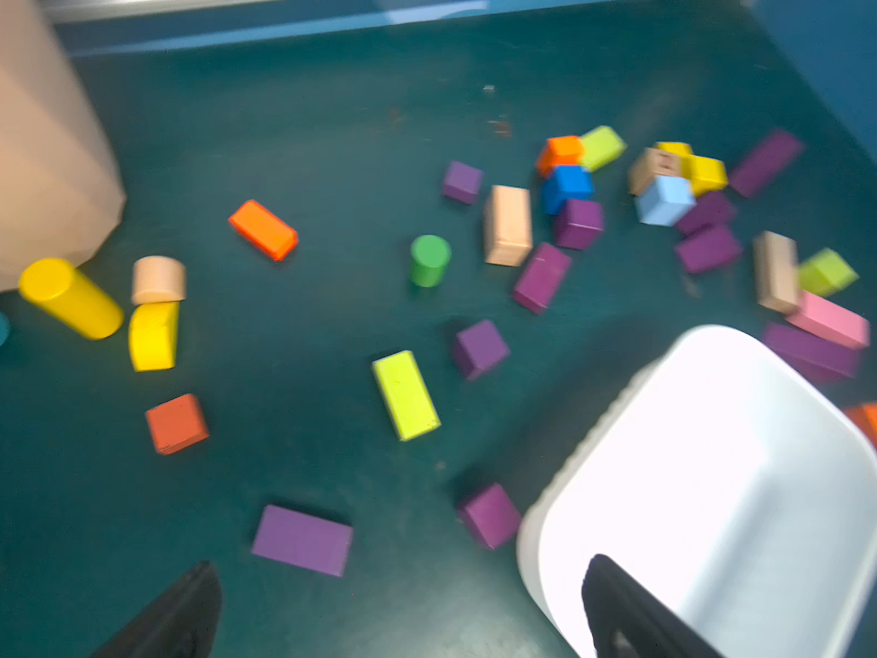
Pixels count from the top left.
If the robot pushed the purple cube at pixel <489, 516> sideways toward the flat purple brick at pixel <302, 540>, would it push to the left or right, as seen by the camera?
left
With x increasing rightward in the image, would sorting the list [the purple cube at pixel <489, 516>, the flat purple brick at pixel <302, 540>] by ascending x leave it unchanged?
no
